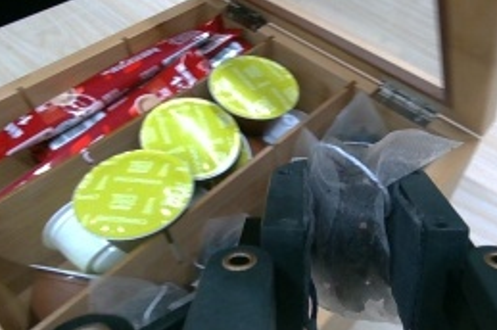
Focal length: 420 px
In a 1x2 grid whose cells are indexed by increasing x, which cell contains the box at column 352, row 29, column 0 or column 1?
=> column 1
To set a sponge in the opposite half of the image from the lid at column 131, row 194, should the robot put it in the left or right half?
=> right
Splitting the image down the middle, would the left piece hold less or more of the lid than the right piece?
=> more
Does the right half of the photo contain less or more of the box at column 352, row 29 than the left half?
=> more
